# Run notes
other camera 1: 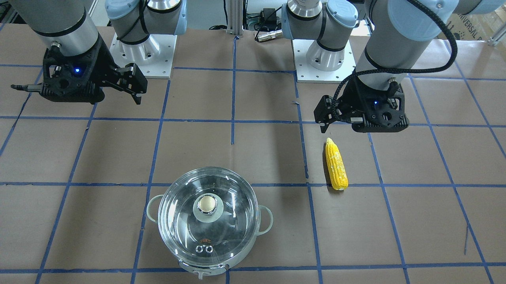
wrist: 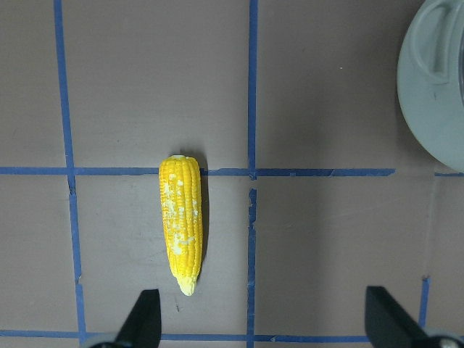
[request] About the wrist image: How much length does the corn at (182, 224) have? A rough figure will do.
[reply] approx. 18 cm
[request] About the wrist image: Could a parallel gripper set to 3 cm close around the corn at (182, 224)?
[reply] no
